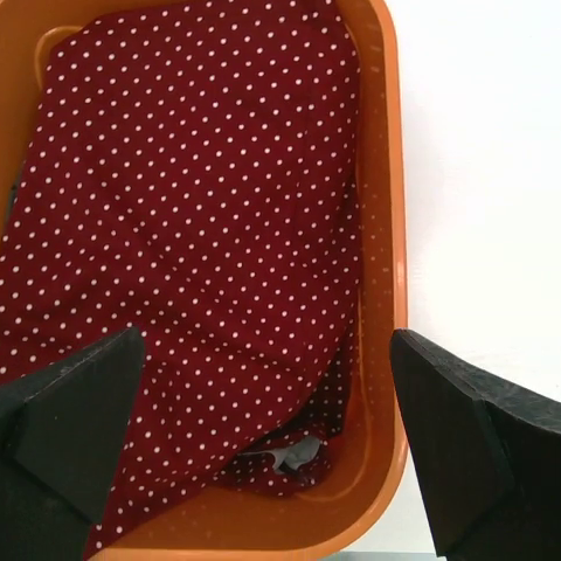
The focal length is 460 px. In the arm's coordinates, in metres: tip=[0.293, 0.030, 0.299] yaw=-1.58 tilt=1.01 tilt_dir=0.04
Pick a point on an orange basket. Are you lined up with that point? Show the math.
Orange basket: pixel (317, 523)
Going straight down, the gripper lands at: (293, 340)
Error right in the image ~ 0.015 m
Error up in the image ~ -0.111 m
Image right, in the arm's axes = (cos(yaw), sin(yaw)) = (cos(-1.58), sin(-1.58)) = (-0.009, -1.000)
Image up, in the arm's axes = (-sin(yaw), cos(yaw)) = (1.000, -0.009)
Move = error right * image right + error up * image up = 0.015 * (-0.009, -1.000) + (-0.111) * (1.000, -0.009) = (-0.111, -0.014) m
Goal = tip + move = (0.293, 0.030) + (-0.111, -0.014) = (0.182, 0.016) m
Length of the move = sqrt((-0.111)**2 + (-0.014)**2) = 0.112 m
Lined up (within 0.02 m)? 0.112 >= 0.02, so no
